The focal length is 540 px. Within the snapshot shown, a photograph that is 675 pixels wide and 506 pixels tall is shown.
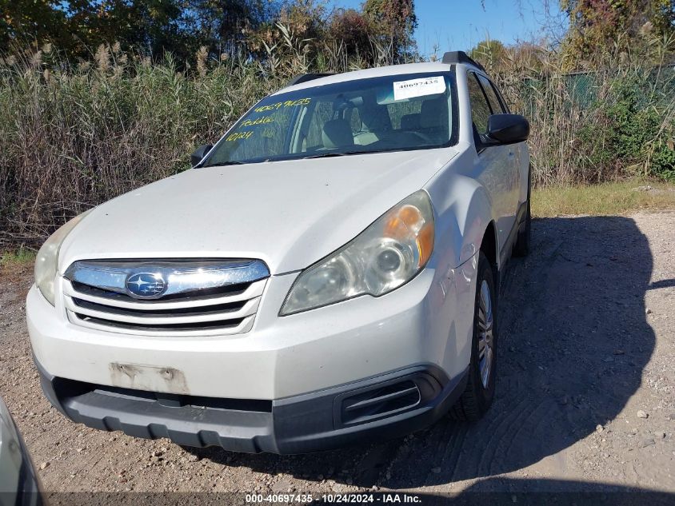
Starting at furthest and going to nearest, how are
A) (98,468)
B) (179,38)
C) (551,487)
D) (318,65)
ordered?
(179,38) → (318,65) → (98,468) → (551,487)

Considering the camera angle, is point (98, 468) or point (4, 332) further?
point (4, 332)

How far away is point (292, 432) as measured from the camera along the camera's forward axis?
1710mm

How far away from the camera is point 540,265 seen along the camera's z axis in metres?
4.71

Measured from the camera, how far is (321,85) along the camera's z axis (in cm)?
358

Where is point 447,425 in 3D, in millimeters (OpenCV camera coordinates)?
(494, 776, 2409)

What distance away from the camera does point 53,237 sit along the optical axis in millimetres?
2392

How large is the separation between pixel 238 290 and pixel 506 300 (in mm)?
2732

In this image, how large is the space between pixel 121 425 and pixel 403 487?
3.50ft

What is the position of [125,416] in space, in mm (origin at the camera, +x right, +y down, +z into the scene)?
(-740, 574, 1875)

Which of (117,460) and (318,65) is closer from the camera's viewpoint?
(117,460)

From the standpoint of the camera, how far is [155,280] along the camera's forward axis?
181 centimetres

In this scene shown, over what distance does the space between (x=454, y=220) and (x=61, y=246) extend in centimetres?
159

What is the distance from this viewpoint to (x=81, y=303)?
1.98 meters

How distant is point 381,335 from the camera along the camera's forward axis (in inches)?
66.3

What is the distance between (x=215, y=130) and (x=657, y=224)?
5.58 m

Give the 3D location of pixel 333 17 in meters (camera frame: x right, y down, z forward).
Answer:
(-0.11, -7.26, 16.56)

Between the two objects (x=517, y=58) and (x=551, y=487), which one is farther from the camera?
(x=517, y=58)

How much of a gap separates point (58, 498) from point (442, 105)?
264cm

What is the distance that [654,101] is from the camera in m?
8.50

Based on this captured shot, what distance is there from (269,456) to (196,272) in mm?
1015

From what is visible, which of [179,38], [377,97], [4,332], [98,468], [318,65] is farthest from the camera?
[179,38]

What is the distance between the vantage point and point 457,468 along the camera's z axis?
7.00ft
